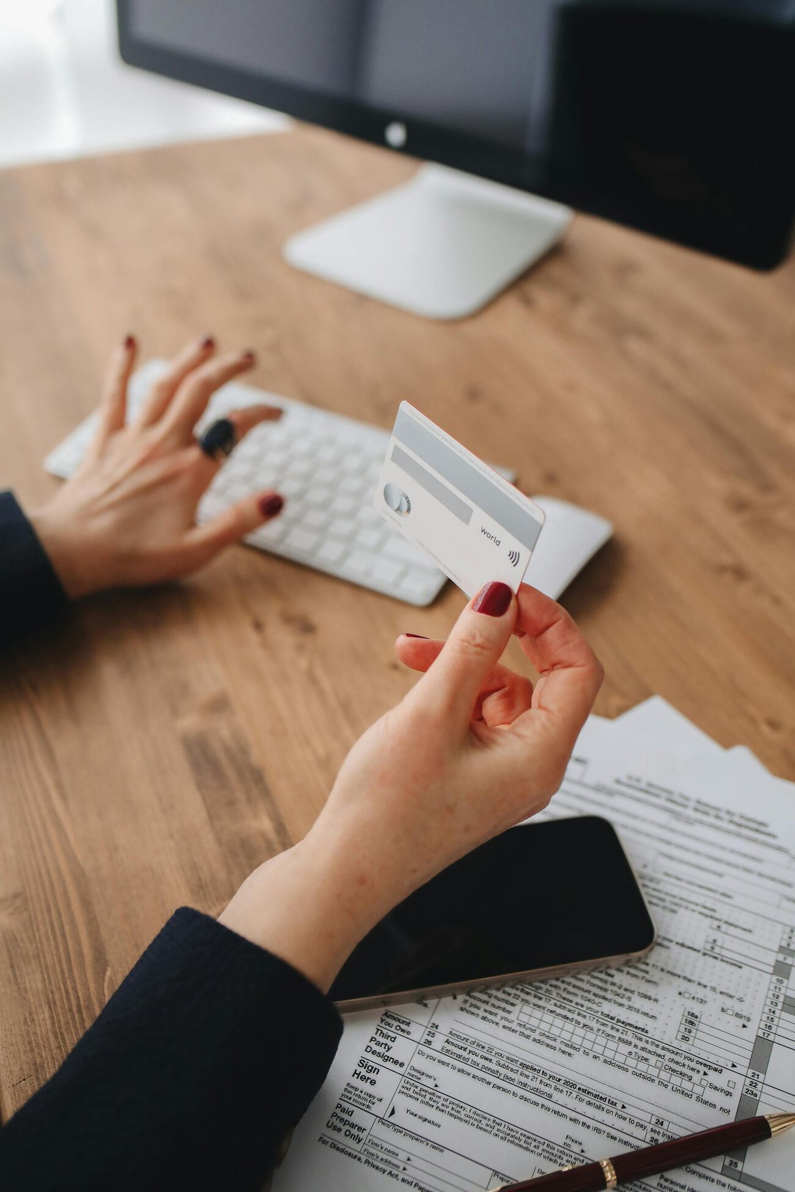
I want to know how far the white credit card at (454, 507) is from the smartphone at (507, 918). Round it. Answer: Going straight from the white credit card at (454, 507) to the smartphone at (507, 918) covers 18 cm.
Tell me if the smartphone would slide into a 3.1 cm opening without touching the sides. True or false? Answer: false
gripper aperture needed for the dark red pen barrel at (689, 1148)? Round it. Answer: To fit around the dark red pen barrel at (689, 1148), the fingers should spread 1 cm.
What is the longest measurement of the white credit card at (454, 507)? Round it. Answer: The longest visible dimension of the white credit card at (454, 507) is 8 cm.
